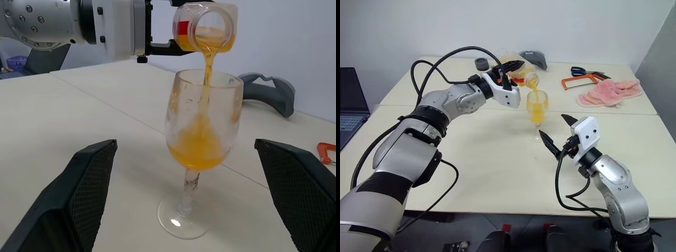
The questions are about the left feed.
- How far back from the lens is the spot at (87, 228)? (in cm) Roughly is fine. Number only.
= 7
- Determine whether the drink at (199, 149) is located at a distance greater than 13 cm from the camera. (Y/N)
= Y
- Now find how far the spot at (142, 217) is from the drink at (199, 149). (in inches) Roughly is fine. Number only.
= 5
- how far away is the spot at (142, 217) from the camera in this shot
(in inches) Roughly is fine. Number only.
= 10
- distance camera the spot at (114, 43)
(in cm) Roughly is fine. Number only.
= 17
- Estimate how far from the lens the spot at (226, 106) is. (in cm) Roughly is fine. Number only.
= 17
